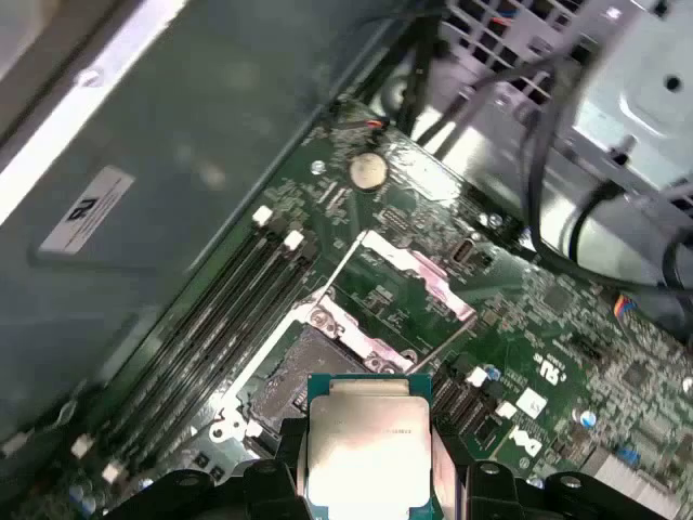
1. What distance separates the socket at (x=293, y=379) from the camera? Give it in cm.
Depth: 22.9 cm.
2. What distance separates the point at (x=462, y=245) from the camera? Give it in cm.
Depth: 23.6 cm.
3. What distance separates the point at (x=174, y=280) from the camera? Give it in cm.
Depth: 22.4 cm.
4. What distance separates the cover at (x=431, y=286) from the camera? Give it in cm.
Depth: 23.5 cm.
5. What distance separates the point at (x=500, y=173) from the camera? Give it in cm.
Depth: 25.0 cm.
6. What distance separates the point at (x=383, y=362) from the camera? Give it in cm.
Depth: 22.7 cm.
